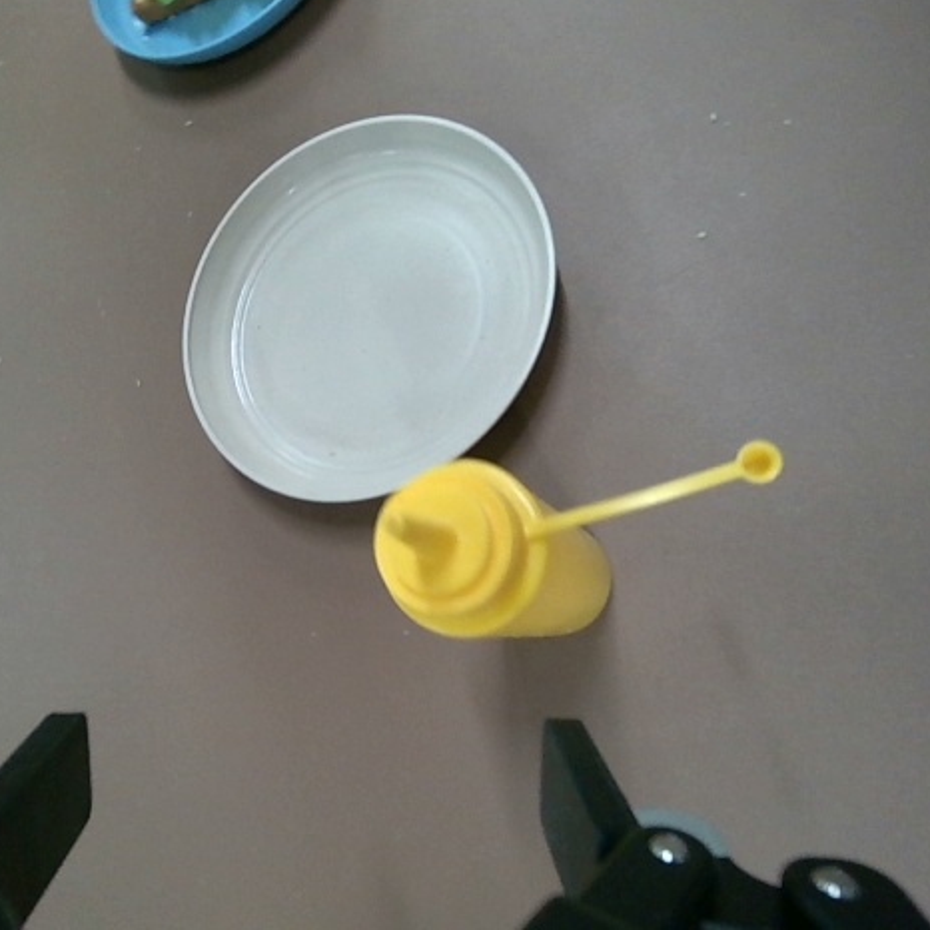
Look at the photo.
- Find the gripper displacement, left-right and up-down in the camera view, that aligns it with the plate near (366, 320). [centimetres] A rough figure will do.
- 1 centimetre to the right and 10 centimetres up.
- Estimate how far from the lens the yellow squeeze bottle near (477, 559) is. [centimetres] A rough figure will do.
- That's 19 centimetres.
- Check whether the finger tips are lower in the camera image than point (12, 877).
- No.
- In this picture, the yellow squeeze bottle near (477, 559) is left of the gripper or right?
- It's right for the yellow squeeze bottle near (477, 559).
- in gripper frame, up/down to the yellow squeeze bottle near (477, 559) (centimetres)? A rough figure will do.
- I'd say 3 centimetres up.
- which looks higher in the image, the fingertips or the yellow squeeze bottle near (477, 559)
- In the image, the yellow squeeze bottle near (477, 559) appears higher than the fingertips.
